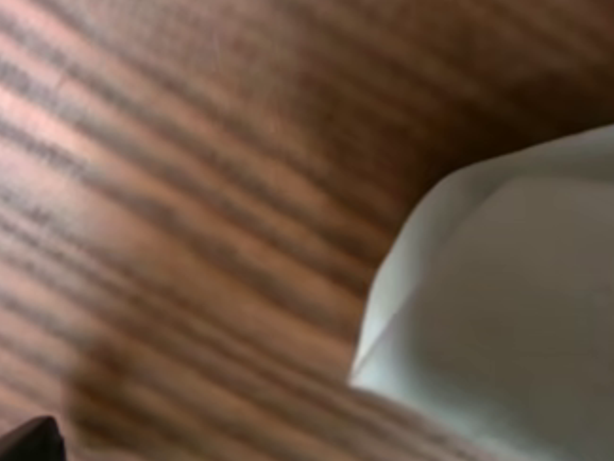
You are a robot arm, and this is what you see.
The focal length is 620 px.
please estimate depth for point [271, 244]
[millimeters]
It's 82mm away.
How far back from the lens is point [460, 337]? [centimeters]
It's 8.0cm away.
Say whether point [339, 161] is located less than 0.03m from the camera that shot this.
No
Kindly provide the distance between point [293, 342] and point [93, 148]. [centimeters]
Looks like 3.8cm.
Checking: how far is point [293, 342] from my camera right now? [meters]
Roughly 0.090m.
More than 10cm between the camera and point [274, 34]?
No
